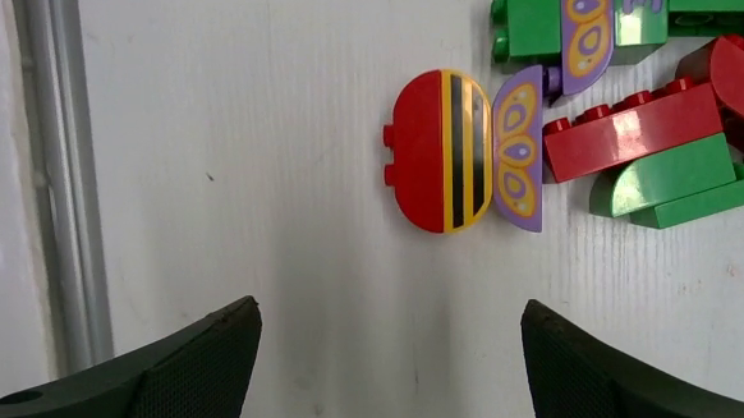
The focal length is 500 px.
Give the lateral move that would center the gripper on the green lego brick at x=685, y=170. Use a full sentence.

The TCP must translate sideways to align with the green lego brick at x=685, y=170, by 4.3in right.

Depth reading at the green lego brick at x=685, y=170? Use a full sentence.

From where the picture was taken, the green lego brick at x=685, y=170 is about 7.4in away.

